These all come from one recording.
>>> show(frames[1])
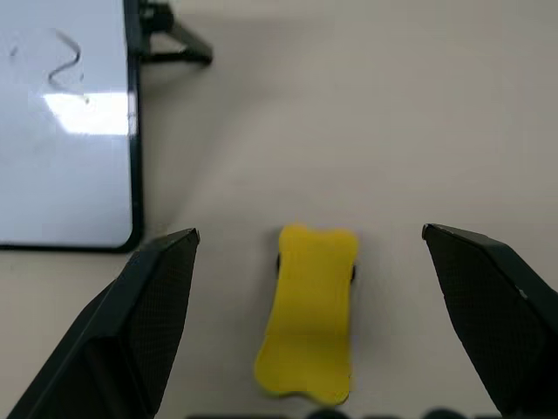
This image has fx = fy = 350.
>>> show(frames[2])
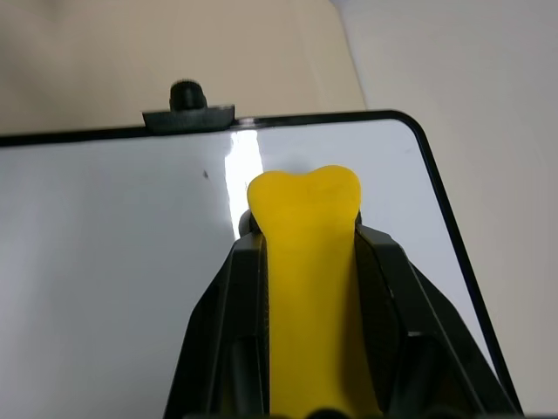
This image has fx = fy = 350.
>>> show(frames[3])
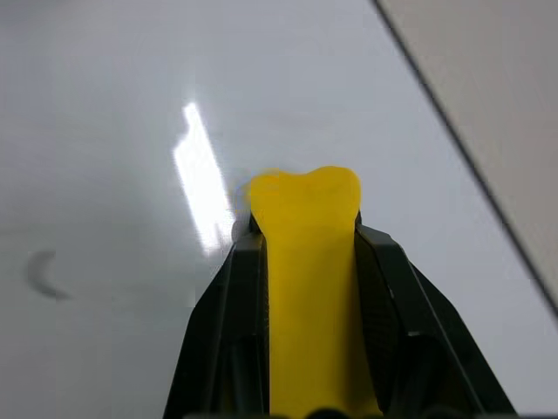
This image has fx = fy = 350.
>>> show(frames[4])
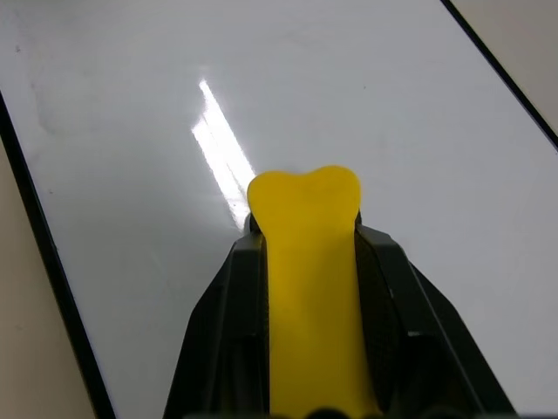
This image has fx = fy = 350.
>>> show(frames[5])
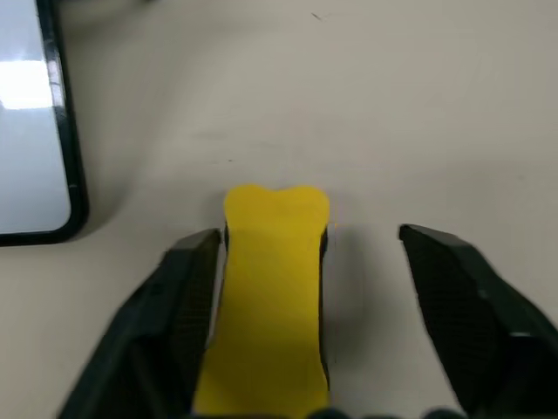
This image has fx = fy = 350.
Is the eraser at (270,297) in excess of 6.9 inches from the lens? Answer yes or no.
no
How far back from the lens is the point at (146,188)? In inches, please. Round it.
5 inches.
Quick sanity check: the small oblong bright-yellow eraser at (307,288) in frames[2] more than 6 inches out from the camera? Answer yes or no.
no
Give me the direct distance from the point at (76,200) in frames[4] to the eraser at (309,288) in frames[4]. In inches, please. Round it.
3 inches
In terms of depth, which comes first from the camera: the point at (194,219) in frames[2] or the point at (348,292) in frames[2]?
It looks like the point at (348,292) in frames[2] is nearer.
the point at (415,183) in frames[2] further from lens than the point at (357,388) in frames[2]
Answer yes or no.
yes
